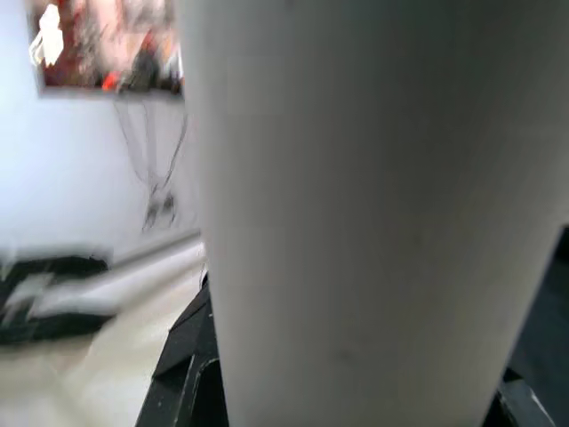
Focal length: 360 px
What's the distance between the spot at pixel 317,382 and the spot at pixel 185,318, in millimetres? Approx. 35 millimetres
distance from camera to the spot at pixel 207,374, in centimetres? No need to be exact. Approx. 6 centimetres
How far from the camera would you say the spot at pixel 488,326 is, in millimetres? Approx. 54 millimetres
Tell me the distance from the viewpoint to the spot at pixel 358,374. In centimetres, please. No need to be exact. Approx. 5 centimetres
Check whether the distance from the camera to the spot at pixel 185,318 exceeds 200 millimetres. Nope
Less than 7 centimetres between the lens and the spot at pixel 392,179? Yep
